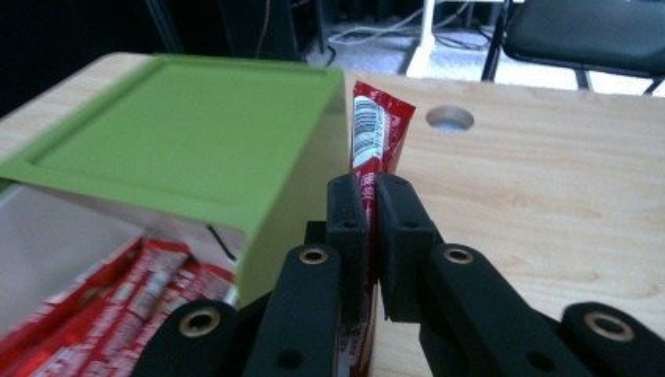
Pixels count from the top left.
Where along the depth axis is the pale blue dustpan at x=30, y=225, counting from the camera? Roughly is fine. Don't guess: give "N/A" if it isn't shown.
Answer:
N/A
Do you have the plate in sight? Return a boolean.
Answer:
False
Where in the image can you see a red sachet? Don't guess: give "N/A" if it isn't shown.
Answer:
x=374, y=132
